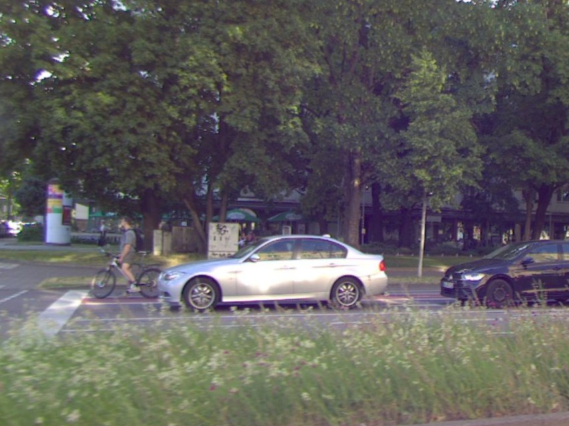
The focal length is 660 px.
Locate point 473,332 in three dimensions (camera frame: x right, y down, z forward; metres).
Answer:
(1.78, 1.09, 5.98)

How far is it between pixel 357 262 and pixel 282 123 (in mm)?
11223

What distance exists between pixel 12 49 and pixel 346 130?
11.1 metres

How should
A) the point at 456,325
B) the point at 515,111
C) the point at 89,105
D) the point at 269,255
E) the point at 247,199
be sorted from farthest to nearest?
the point at 247,199, the point at 515,111, the point at 89,105, the point at 269,255, the point at 456,325

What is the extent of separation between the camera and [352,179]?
29.3 m

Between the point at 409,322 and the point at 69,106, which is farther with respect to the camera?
the point at 69,106

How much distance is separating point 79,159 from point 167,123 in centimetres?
305

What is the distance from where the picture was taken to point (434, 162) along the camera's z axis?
21303mm

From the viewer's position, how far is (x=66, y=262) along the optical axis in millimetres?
25341

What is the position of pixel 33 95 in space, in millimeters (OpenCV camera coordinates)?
(-8118, -3721, 23723)

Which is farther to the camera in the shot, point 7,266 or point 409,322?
point 7,266

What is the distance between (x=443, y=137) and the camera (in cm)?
2136

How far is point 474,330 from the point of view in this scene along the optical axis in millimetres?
6439

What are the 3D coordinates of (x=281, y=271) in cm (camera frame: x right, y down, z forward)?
(-3, 107, 1270)

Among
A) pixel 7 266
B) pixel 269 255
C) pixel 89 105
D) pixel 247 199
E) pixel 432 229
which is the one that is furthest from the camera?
pixel 432 229

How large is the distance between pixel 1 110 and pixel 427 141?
16.4 metres

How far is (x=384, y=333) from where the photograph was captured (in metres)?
6.72

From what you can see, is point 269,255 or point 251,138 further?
point 251,138

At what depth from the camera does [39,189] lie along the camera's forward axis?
1956 inches

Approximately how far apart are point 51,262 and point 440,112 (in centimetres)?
1472

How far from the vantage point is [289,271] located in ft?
41.8

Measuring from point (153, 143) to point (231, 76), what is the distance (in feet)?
14.9

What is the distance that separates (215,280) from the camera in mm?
12625
